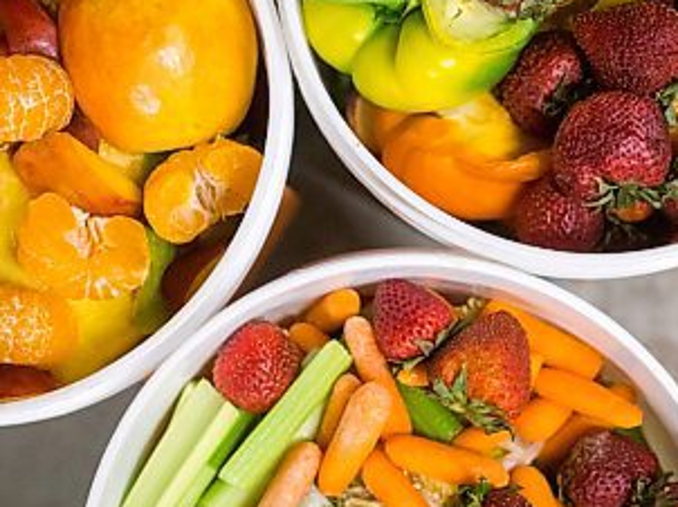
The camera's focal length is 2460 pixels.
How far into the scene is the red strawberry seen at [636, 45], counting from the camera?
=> I'd estimate 97.2 cm.
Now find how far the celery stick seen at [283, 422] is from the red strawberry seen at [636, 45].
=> Around 22.1 cm, point to point.
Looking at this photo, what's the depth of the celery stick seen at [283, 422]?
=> Around 104.4 cm.
